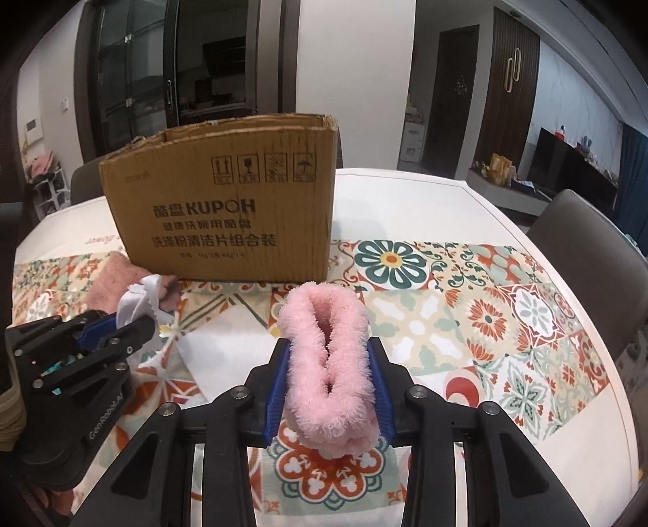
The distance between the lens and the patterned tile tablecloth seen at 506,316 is 233 millimeters.
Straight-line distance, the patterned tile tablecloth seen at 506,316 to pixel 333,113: 1275 millimeters.
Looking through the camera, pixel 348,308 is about 121 millimeters away.
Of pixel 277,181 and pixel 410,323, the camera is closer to pixel 277,181.
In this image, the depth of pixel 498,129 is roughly 1699 millimeters.
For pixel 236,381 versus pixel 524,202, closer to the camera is pixel 236,381.
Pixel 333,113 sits 1103 millimeters from the camera.
